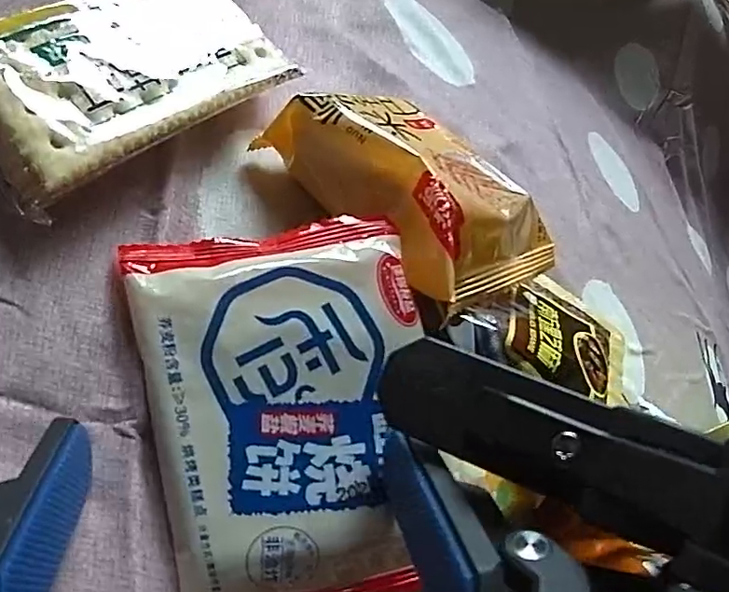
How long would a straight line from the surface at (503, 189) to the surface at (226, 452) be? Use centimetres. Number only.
12.2
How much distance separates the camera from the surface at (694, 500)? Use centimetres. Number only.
6.2
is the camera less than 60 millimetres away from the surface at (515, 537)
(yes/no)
no
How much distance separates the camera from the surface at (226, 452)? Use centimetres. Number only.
11.5
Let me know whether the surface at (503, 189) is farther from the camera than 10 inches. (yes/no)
no
